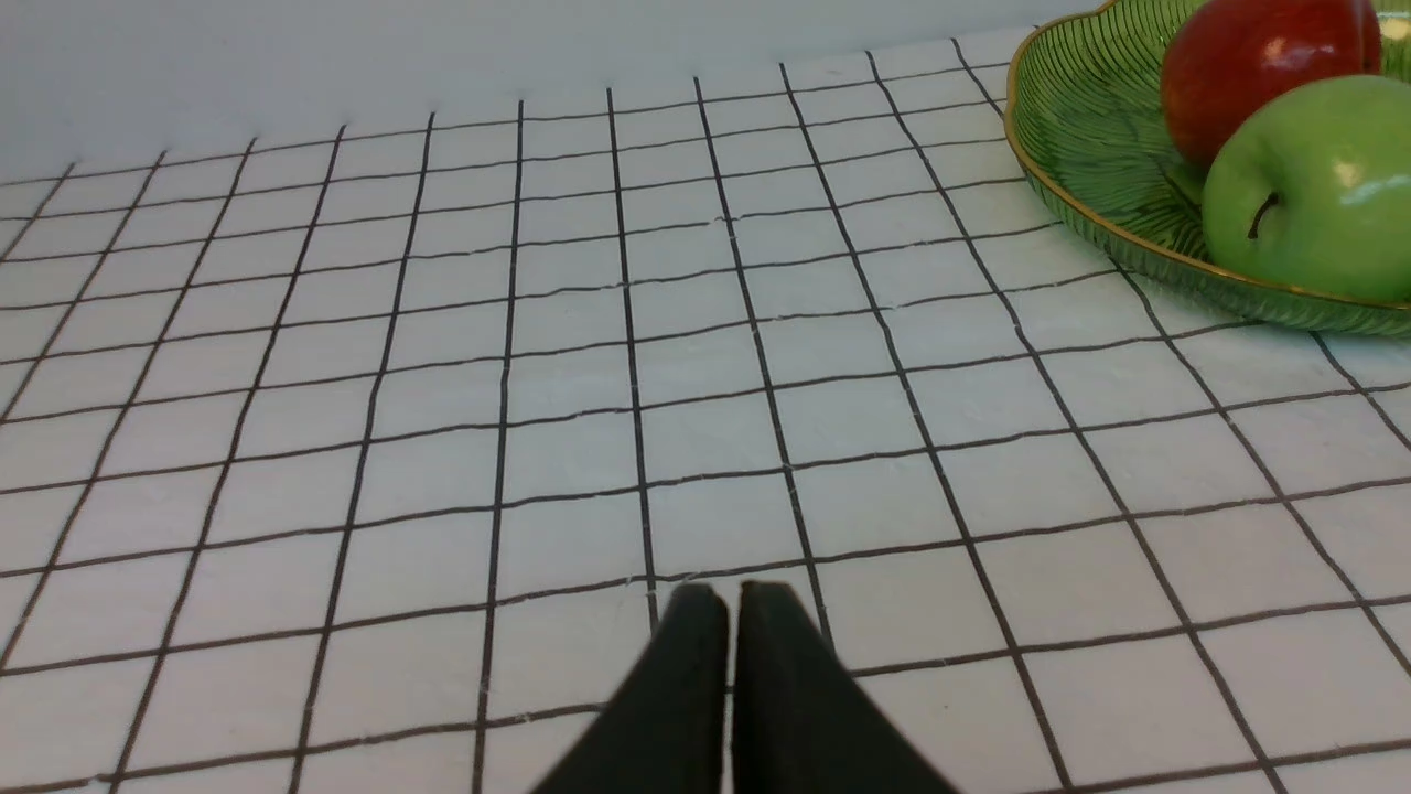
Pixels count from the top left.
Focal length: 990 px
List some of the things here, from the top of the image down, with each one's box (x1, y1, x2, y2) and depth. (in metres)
green plate: [1005, 0, 1411, 336]; 0.461 m
red apple: [1161, 0, 1381, 171]; 0.383 m
green apple: [1202, 75, 1411, 302]; 0.324 m

